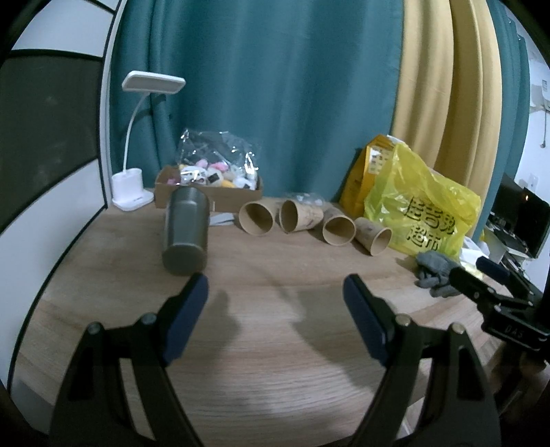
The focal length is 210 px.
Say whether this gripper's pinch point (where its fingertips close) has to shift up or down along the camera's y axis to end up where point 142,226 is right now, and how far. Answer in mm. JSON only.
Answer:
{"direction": "up", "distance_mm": 27}

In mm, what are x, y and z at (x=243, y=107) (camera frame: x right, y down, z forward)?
(-78, -295, 478)

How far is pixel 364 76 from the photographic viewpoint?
45.5 centimetres

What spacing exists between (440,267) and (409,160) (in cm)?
26.0

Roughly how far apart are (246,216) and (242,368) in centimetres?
31.3

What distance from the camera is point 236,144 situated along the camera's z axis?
0.493 meters

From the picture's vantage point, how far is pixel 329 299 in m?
0.315

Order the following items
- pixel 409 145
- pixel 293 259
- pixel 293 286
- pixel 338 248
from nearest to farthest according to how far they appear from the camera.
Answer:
pixel 293 286 → pixel 293 259 → pixel 338 248 → pixel 409 145

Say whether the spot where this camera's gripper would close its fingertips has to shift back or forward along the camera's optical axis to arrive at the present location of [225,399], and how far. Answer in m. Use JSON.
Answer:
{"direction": "forward", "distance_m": 0.029}

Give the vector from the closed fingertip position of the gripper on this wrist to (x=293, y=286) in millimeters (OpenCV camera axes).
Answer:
(31, 68, 199)

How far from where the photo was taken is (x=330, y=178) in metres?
0.620

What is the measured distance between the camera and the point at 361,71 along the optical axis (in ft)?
1.458

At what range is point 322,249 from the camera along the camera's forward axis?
435mm

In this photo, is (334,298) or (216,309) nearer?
(216,309)

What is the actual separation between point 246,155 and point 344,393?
1.720ft

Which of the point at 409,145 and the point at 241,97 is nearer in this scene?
the point at 241,97

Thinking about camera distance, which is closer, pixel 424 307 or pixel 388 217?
pixel 424 307

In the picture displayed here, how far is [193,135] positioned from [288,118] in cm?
26.1

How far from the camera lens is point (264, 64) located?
0.420 metres

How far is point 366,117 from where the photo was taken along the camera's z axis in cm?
53.1

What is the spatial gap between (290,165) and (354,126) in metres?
0.227

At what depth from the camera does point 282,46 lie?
0.398 metres

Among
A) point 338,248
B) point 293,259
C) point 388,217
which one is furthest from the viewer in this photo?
point 388,217

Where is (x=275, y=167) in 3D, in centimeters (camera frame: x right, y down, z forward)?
(0.4, -16.3, 60.7)

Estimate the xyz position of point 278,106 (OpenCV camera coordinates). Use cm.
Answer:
(1.2, -31.2, 50.5)

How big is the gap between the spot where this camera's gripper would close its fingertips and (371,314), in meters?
0.067

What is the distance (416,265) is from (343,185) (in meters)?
0.333
